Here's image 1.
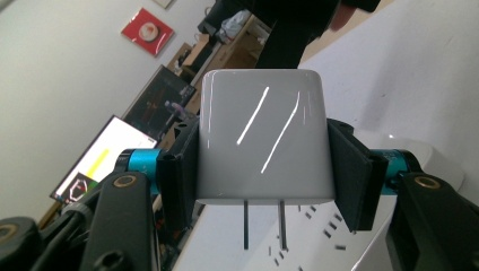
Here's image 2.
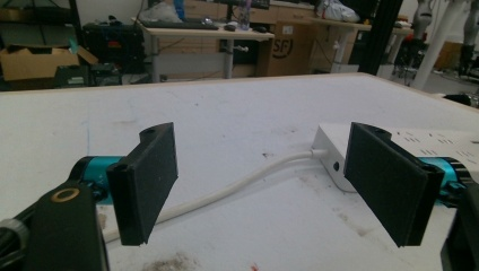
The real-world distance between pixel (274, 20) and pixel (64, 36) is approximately 2.17 m.
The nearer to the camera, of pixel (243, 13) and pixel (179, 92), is pixel (179, 92).
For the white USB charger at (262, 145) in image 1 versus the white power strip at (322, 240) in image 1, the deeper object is the white power strip.
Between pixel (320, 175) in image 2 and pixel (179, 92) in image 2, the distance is 0.27 m.
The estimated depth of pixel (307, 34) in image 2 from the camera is 2.69 m.
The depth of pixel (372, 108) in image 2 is 0.44 m.
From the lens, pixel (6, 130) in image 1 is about 2.61 m away.
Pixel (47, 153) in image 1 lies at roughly 2.70 m from the camera.
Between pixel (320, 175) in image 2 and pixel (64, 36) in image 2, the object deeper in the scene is pixel (64, 36) in image 2.
